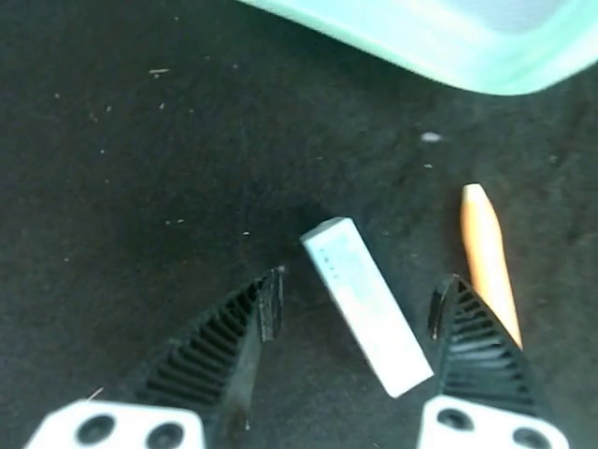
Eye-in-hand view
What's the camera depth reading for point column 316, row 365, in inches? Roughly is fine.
The range from the camera to point column 316, row 365 is 7 in.
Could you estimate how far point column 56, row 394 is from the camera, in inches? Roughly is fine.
From where the picture was taken, point column 56, row 394 is about 6 in away.
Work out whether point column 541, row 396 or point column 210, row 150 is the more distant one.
In terms of distance to the camera, between point column 541, row 396 and point column 210, row 150 the larger belongs to point column 210, row 150.
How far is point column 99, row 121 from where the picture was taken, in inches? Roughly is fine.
Point column 99, row 121 is at a depth of 6 in.
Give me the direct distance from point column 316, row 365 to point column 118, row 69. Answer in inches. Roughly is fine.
The distance separating point column 316, row 365 and point column 118, row 69 is roughly 5 in.
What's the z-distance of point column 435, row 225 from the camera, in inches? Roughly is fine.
The z-distance from the camera to point column 435, row 225 is 7 in.
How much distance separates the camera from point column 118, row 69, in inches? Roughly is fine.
The distance between the lens and point column 118, row 69 is 6 in.
